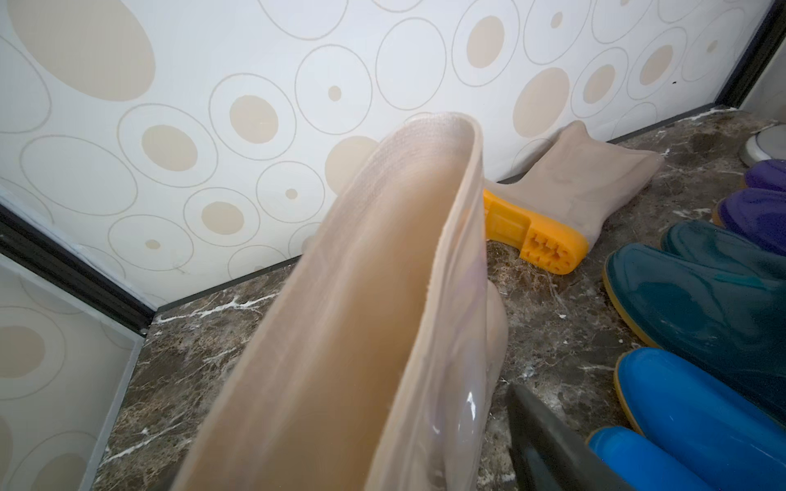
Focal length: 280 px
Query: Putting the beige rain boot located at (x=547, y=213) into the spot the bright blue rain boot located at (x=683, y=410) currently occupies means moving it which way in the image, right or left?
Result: Right.
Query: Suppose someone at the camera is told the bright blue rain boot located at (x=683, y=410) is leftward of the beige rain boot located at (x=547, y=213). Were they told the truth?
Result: No.
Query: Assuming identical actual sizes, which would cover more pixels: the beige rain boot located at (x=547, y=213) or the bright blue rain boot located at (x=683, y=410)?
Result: The bright blue rain boot.
